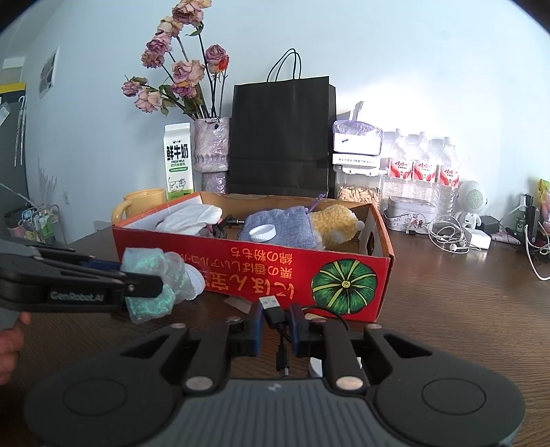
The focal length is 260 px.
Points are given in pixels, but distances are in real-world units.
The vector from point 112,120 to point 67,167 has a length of sixty centimetres.
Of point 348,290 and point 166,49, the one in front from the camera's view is point 348,290.
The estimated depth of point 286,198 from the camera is forty-four centimetres.
